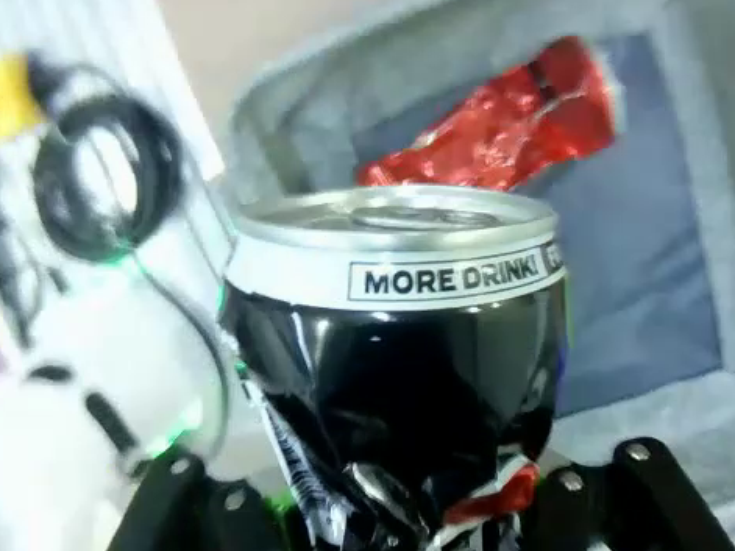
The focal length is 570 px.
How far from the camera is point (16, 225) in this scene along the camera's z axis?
0.49 m

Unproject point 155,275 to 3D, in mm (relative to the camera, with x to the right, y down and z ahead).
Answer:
(-187, 0, 475)

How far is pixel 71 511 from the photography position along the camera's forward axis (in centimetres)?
32.4

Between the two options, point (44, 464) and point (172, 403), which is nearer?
point (44, 464)

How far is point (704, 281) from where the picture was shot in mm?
274

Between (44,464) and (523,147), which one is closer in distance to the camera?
(523,147)

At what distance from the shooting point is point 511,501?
9.6 cm

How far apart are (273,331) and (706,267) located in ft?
0.88

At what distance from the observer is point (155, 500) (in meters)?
0.10

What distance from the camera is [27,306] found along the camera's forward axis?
0.52 metres

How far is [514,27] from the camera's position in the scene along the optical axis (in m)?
0.24

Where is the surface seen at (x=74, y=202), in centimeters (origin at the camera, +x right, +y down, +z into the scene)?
(-26.5, -6.5, 46.2)

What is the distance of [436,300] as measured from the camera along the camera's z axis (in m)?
0.09

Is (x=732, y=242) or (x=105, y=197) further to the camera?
(x=105, y=197)

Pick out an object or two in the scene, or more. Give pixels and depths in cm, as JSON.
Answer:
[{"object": "blue can", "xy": [398, 386], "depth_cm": 8.9}]

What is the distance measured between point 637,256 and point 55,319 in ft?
1.65

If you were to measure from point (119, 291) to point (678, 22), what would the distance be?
468 millimetres

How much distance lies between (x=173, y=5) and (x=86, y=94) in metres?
0.23
